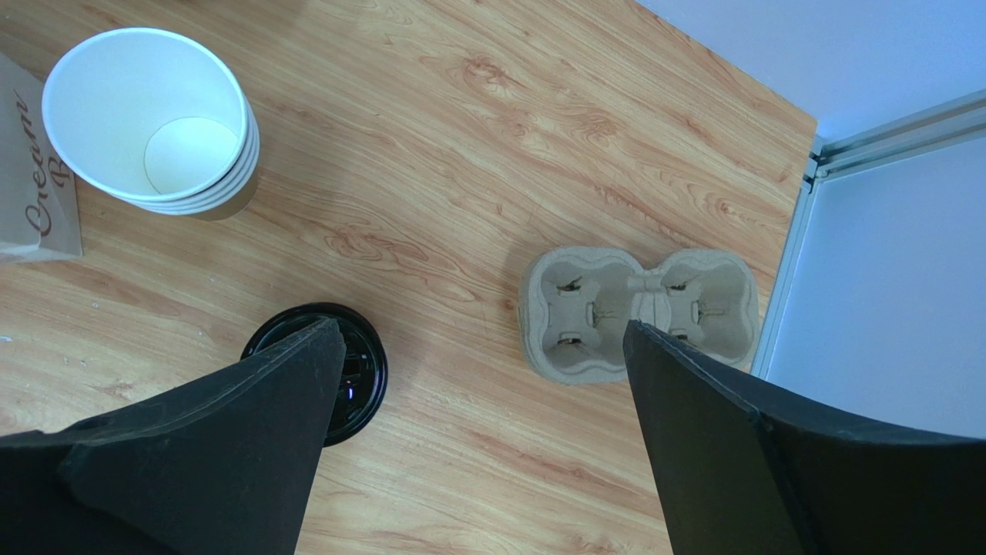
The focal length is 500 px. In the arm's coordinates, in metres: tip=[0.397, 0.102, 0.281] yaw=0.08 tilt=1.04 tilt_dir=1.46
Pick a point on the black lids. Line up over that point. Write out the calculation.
Black lids: at (365, 381)
Going straight down, the gripper lands at: (386, 339)
Gap right in the image ≈ -0.021 m
Gap up in the image ≈ -0.028 m
Image right, in the arm's axes = (cos(yaw), sin(yaw)) = (cos(0.08), sin(0.08)) = (0.997, 0.080)
Image up, in the arm's axes = (-sin(yaw), cos(yaw)) = (-0.080, 0.997)
Move = gap right * image right + gap up * image up = -0.021 * (0.997, 0.080) + (-0.028) * (-0.080, 0.997) = (-0.019, -0.030) m
New position = tip + move = (0.397, 0.102) + (-0.019, -0.030) = (0.378, 0.072) m
Length of the move = sqrt((-0.019)^2 + (-0.030)^2) = 0.036 m
Lined up already (within 0.02 m)? 0.036 >= 0.02, so no
